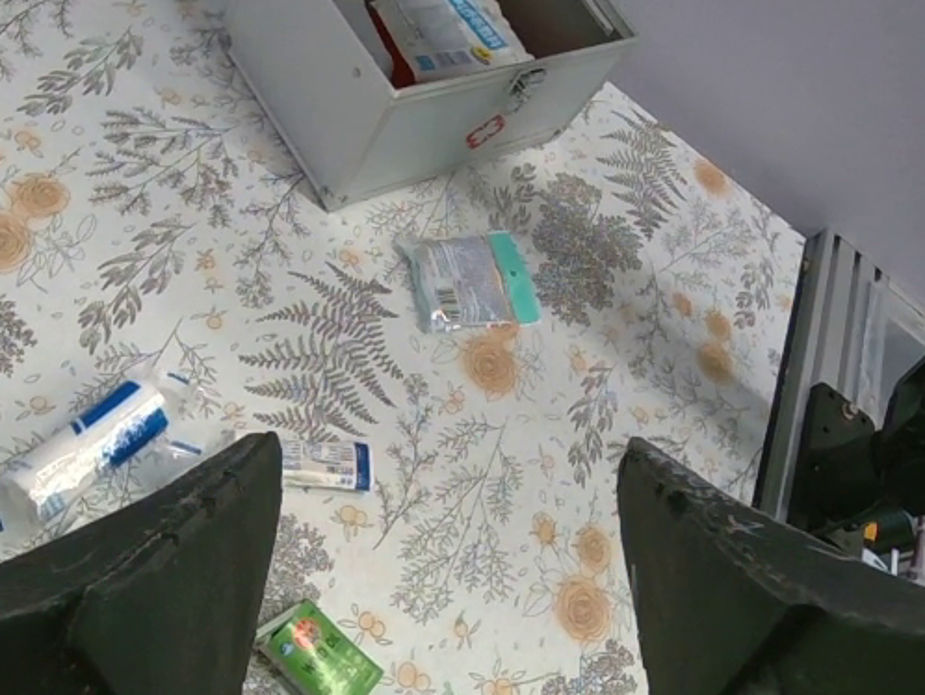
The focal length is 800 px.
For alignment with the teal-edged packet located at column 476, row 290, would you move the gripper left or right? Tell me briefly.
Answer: For the teal-edged packet located at column 476, row 290, it's right.
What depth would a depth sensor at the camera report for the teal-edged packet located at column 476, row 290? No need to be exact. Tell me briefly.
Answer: 57 cm from the camera.
